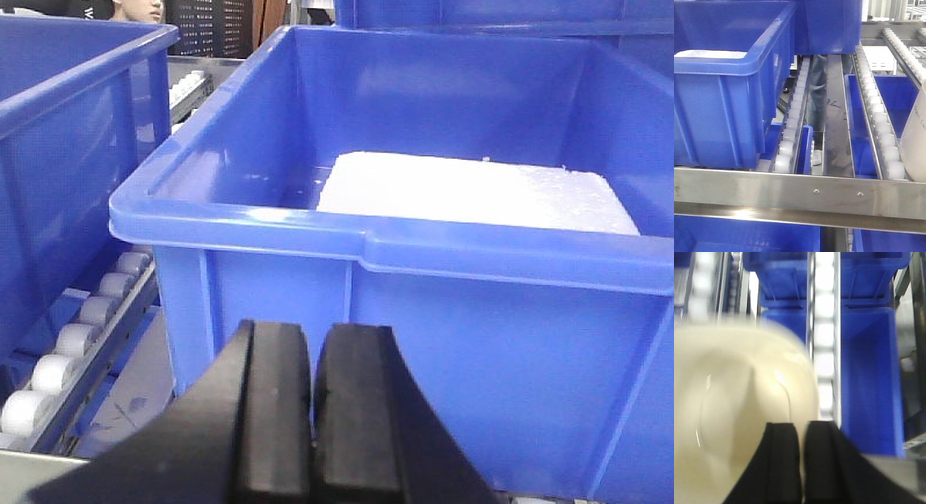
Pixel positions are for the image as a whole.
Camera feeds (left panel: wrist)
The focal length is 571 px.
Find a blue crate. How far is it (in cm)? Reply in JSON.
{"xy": [428, 297], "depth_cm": 26.2}
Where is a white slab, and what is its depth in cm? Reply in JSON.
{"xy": [473, 194], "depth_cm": 48.9}
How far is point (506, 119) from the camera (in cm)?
65.4
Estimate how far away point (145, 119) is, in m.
0.615
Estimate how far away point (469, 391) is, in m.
0.290
